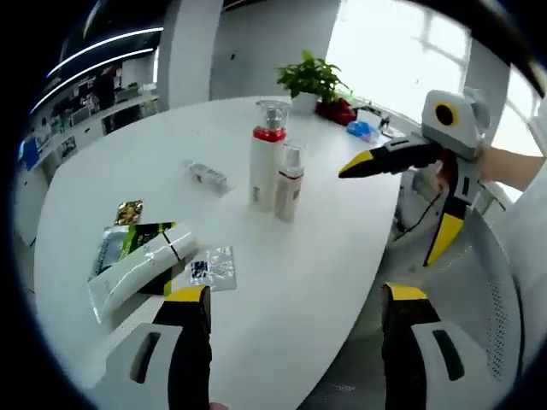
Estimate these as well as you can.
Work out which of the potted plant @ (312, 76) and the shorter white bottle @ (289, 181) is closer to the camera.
The shorter white bottle

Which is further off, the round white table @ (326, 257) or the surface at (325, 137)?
The surface at (325, 137)

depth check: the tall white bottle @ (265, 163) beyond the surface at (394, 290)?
Yes

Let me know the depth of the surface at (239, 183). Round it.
34 centimeters

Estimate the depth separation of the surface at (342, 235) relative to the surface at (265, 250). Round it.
4 centimeters

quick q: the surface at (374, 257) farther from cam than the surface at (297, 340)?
Yes

